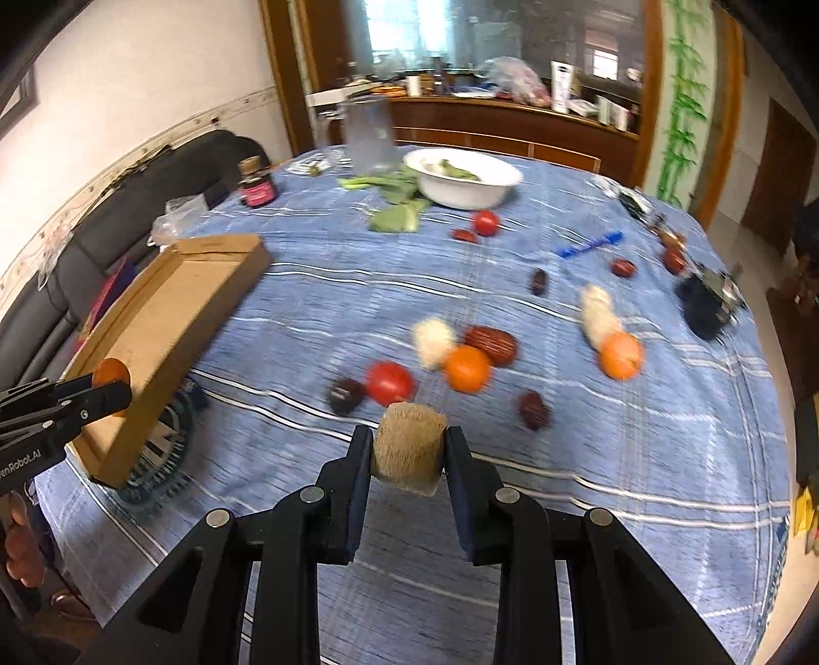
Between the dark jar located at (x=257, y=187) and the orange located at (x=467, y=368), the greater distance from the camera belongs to the dark jar.
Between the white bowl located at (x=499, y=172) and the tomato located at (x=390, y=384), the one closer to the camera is the tomato.
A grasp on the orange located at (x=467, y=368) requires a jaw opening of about 3.1 centimeters.
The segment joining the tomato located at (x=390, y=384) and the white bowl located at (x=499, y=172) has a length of 35.2 centimeters.
